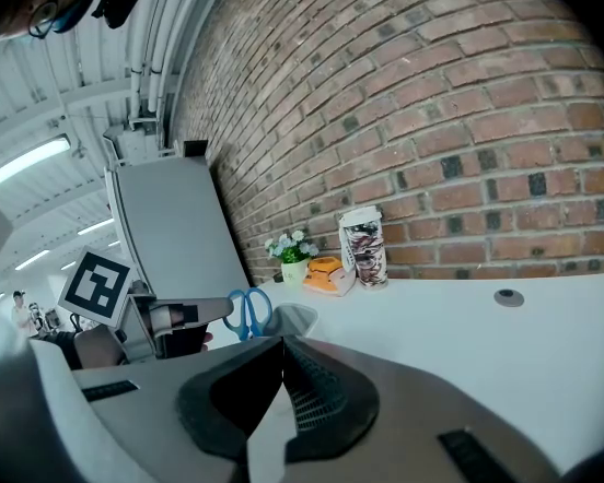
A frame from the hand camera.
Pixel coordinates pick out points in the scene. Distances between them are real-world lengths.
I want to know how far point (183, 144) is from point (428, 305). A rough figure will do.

42 inches

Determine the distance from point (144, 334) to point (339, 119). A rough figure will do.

21 inches

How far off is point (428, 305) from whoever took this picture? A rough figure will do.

10 inches

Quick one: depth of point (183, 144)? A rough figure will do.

25 inches

